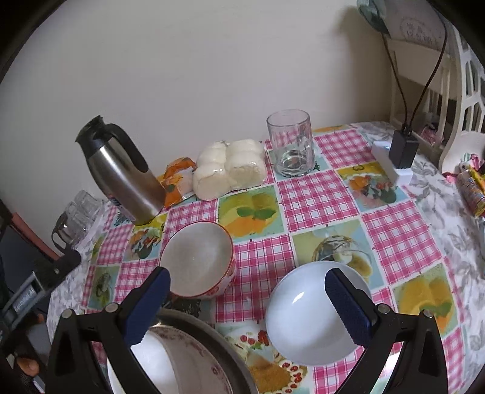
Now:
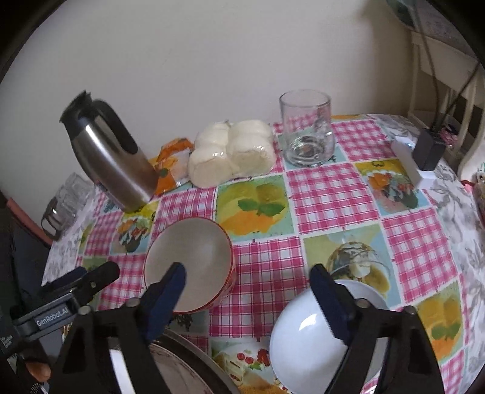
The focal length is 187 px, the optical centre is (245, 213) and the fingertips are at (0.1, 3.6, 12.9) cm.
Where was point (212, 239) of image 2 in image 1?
[216, 239]
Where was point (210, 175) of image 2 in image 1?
[212, 189]
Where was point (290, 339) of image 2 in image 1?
[284, 316]
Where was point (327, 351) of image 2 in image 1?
[320, 327]
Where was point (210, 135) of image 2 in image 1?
[210, 154]
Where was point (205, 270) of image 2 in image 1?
[211, 264]
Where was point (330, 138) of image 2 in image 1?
[309, 151]
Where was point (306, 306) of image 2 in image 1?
[294, 285]
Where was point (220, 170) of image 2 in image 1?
[220, 184]
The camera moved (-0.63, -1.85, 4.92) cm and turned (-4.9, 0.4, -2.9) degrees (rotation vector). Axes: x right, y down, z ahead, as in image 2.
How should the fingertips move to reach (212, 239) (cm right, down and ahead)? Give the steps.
Same point in image 1: (216, 239)
Lens distortion: small
With the camera's turn undone = (216, 239) rotated by (4.9, -0.4, 2.9) degrees = (214, 221)
Parallax in y = 221 - 239 = -18 px
Pixels from centre = 221 - 213 = 8 px
Depth = (focal length × move down - pixels from centre × move ahead) / parallax = (187 × (-1.85) - 8 × 4.92) / (-18) = (-345.95 - 39.36) / (-18) = -385.31 / (-18) = 21.4 cm
Right of the camera ≈ -3.9 cm
Down from the camera ≈ 3.1 cm
Offset = (right, down, depth) - fingertips = (-3.9, 3.1, 21.4) - (0.1, 3.6, 12.9) = (-4.0, -0.5, 8.5) cm
If I closed now, would that point be between the fingertips? no
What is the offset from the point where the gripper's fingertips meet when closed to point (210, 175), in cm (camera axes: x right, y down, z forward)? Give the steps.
Same point in image 1: (212, 189)
Lens distortion: small
With the camera's turn undone = (212, 189) rotated by (4.9, -0.4, 2.9) degrees = (212, 171)
Parallax in y = 171 - 175 = -4 px, too small to triangulate
Depth by eye ≈ 29.5 cm
Right of the camera ≈ -5.7 cm
Down from the camera ≈ -6.1 cm
Offset = (right, down, depth) - fingertips = (-5.7, -6.1, 29.5) - (0.1, 3.6, 12.9) = (-5.8, -9.7, 16.6) cm
If I closed now, would that point be between the fingertips? no
